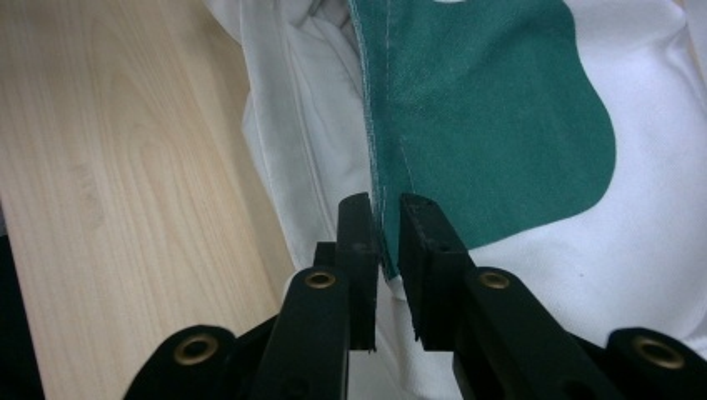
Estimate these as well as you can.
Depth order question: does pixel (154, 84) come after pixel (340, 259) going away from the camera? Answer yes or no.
yes

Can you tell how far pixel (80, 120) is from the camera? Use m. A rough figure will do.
around 0.21 m

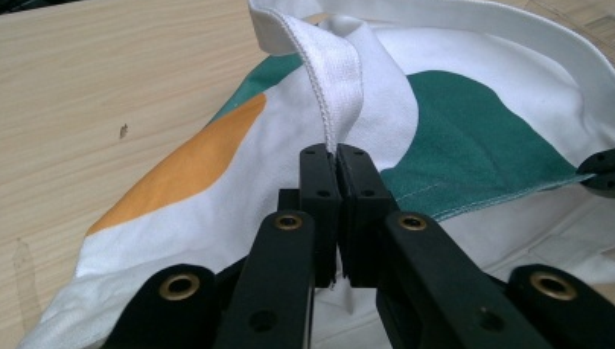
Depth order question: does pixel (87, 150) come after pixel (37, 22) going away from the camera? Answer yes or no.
no

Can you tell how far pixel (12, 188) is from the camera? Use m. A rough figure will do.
around 0.24 m

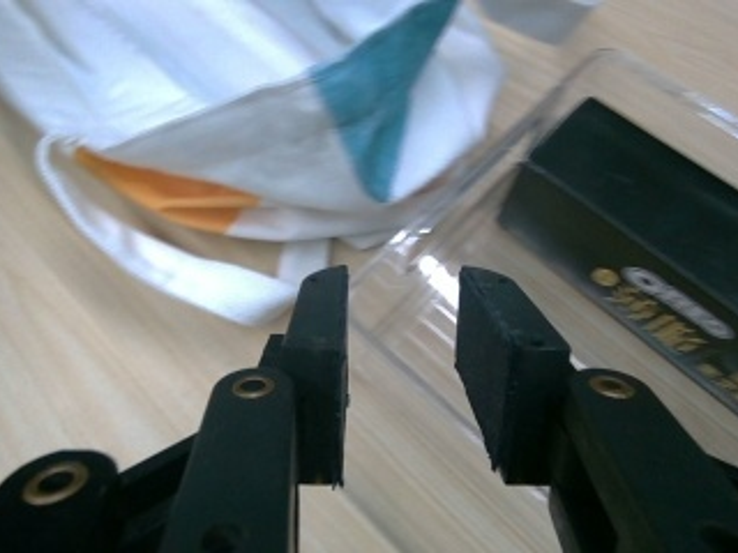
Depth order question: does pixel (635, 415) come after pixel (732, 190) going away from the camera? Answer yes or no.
no

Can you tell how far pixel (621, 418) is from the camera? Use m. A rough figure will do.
around 0.06 m

